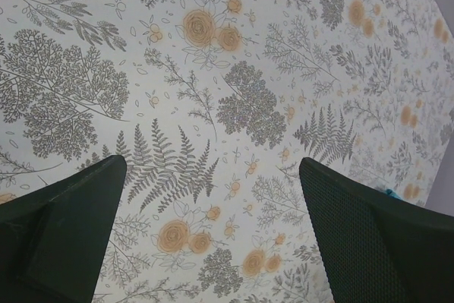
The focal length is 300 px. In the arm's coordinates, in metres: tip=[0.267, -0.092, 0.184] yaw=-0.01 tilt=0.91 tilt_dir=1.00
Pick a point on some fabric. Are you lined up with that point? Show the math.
Fabric: at (215, 64)
Spot straight below the gripper: (112, 125)
Offset right in the image ~ 0.117 m
Offset up in the image ~ 0.062 m
Image right, in the arm's axes = (cos(yaw), sin(yaw)) = (cos(-0.01), sin(-0.01)) = (1.000, -0.010)
Image up, in the arm's axes = (-sin(yaw), cos(yaw)) = (0.010, 1.000)
Move = offset right * image right + offset up * image up = 0.117 * (1.000, -0.010) + 0.062 * (0.010, 1.000) = (0.118, 0.061) m
Target = tip + move = (0.267, -0.092) + (0.118, 0.061) = (0.385, -0.031) m
Length of the move = sqrt(0.118**2 + 0.061**2) = 0.133 m
Lined up (within 0.02 m)? 0.133 >= 0.02, so no
